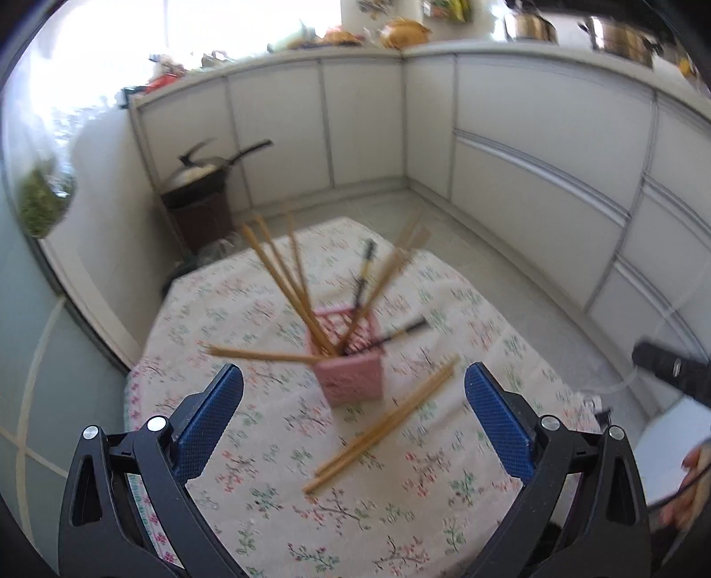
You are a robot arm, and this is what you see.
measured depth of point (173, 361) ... 0.368 metres
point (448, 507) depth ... 0.207 metres
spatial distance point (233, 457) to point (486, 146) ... 1.050 metres
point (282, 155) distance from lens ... 1.097 metres
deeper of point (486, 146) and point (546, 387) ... Point (486, 146)
